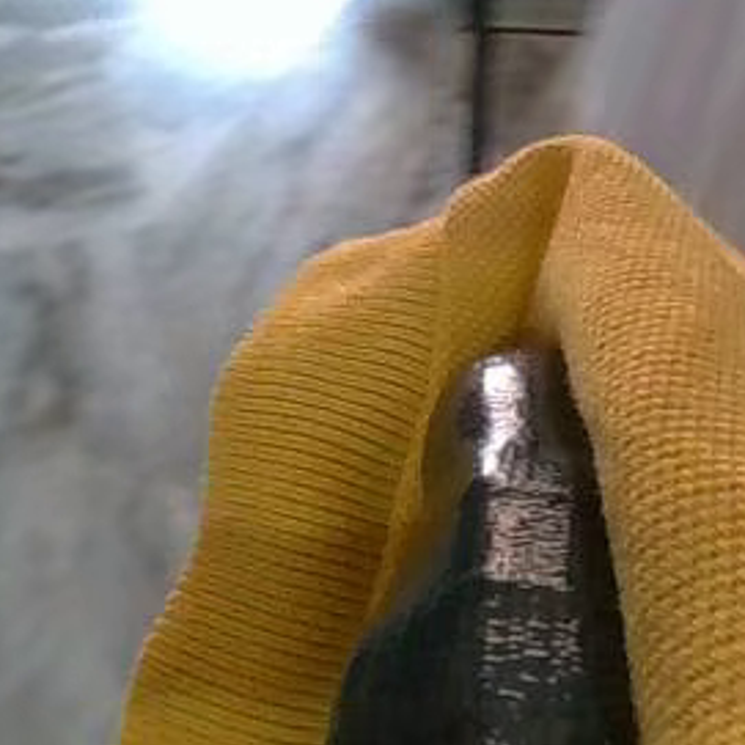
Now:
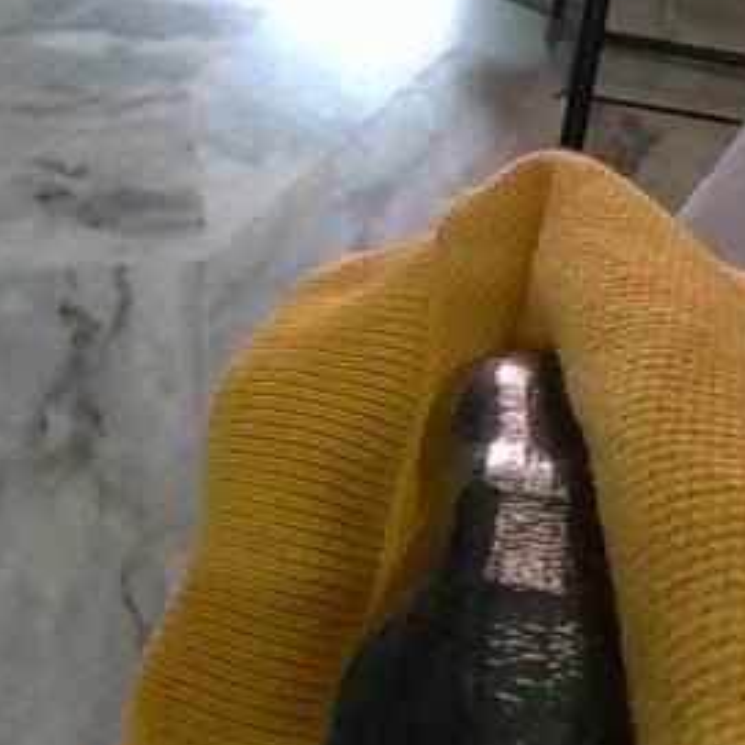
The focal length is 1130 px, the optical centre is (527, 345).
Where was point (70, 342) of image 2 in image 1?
[35, 316]
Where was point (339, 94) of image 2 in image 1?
[250, 58]
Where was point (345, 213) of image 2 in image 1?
[273, 167]
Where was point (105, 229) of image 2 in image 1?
[49, 209]
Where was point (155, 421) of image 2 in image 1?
[129, 377]
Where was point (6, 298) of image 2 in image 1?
out of view
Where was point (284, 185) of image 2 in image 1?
[211, 147]
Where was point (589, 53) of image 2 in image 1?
out of view
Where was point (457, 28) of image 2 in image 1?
out of view
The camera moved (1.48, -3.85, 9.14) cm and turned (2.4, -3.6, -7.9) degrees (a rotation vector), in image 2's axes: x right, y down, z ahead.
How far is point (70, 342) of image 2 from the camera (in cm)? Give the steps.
Match in image 1: (35, 316)
Lens distortion: small
With the camera's turn undone = (35, 316) rotated by (-2.4, 3.6, 7.9) degrees = (123, 303)
Disparity in x = 123 − 70 = 53 px
Pixels from centre = 123 − 527 = -404 px
Depth = (focal length × move right − pixels from centre × move ahead) / disparity = (1130 × 1.48 − (-404) × 9.14) / 53 = (1672.4 − (-3692.56)) / 53 = 5364.96 / 53 = 101.2 cm
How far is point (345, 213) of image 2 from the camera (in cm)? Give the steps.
Match in image 1: (273, 167)
Lens distortion: small
With the camera's turn undone = (273, 167) rotated by (-2.4, 3.6, 7.9) degrees = (371, 189)
Disparity in x = 371 − 345 = 26 px
Pixels from centre = 371 − 527 = -156 px
Depth = (focal length × move right − pixels from centre × move ahead) / disparity = (1130 × 1.48 − (-156) × 9.14) / 26 = (1672.4 − (-1425.84)) / 26 = 3098.24 / 26 = 119.2 cm
